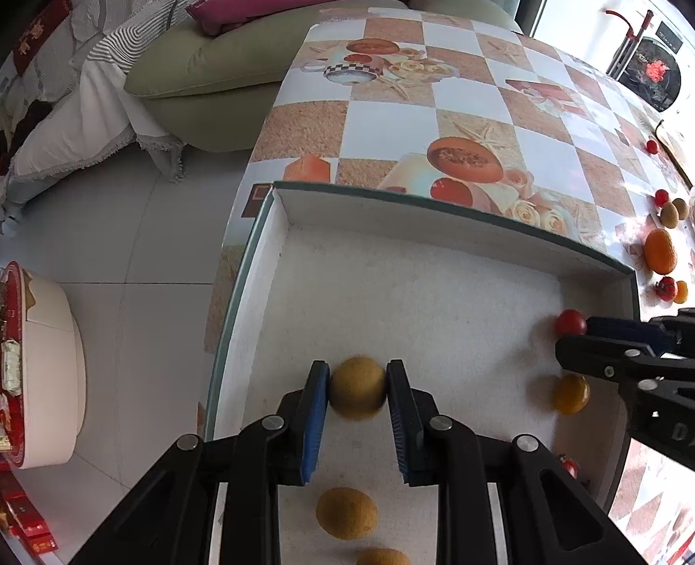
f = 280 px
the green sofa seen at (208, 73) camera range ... 18.0in
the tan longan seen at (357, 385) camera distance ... 4.1in
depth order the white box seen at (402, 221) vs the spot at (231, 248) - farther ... The spot at (231, 248)
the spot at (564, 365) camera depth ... 4.3in
